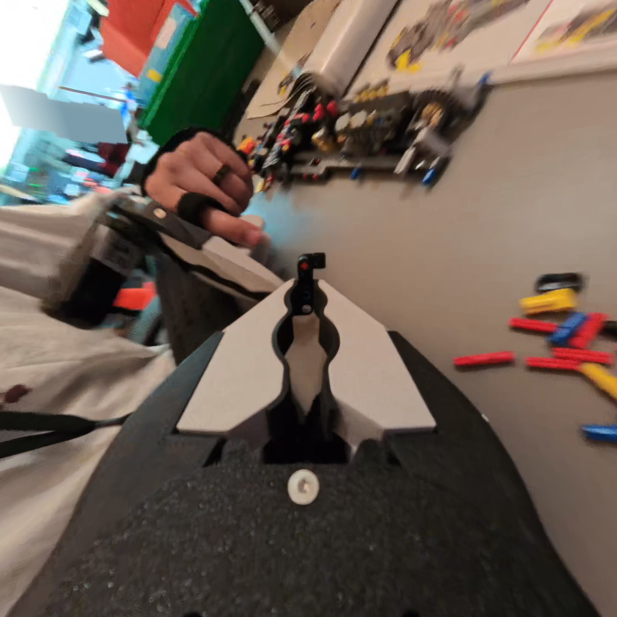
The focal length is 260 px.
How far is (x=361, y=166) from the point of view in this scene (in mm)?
203

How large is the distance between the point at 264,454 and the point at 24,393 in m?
0.221

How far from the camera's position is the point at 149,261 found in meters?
0.425

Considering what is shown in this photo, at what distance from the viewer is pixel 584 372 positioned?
0.098 metres

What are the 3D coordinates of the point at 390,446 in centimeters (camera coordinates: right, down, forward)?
(1.9, 3.2, 6.0)

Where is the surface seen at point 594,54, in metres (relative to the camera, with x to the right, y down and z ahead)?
(0.142, -0.126, 0.128)

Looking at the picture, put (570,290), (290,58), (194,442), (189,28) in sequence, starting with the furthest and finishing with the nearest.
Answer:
1. (189,28)
2. (290,58)
3. (570,290)
4. (194,442)

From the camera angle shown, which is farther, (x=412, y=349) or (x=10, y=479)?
(x=10, y=479)

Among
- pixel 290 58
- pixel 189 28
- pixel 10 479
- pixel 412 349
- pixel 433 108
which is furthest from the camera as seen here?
pixel 189 28

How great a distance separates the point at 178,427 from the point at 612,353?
0.496ft

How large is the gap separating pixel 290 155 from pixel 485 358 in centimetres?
26.3

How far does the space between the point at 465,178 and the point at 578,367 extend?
11.6 cm

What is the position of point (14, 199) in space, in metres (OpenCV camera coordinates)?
(-4.815, -1.780, 4.237)

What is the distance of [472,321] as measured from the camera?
13.1 cm

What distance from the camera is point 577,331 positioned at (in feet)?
0.339

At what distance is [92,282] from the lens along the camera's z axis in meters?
0.199

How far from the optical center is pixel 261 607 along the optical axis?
0.037m

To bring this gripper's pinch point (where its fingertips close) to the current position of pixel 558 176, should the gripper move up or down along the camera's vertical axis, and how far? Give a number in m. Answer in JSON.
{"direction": "up", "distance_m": 0.049}

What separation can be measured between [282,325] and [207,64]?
0.594 meters

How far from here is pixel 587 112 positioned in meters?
0.125

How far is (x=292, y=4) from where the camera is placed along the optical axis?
0.414 metres

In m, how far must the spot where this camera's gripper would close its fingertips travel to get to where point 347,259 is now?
0.058

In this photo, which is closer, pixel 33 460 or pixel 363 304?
pixel 363 304

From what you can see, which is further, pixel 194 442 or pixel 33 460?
pixel 33 460

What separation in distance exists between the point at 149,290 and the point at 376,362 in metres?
1.764

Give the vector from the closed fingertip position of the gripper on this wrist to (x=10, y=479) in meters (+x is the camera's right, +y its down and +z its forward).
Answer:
(-0.216, 0.140, 0.037)

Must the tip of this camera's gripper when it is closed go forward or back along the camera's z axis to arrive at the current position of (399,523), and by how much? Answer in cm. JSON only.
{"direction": "back", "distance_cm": 10.7}
